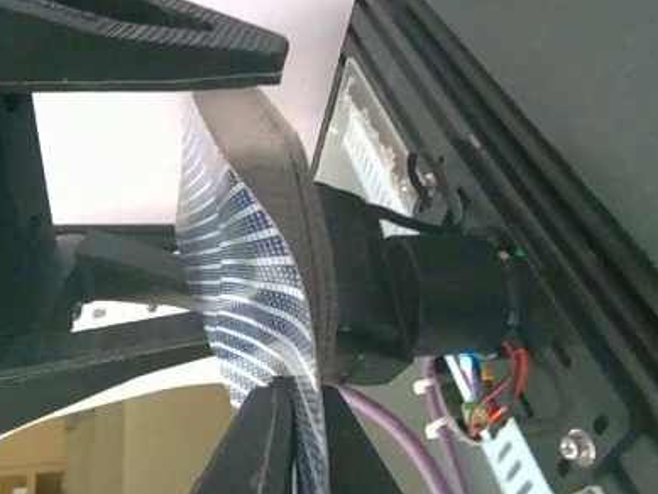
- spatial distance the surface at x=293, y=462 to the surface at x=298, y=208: 0.036 meters.
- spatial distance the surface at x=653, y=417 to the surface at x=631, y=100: 0.130 meters.
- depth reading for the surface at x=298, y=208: 0.099 meters.
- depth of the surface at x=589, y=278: 0.316 meters.
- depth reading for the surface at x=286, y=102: 0.632 meters.
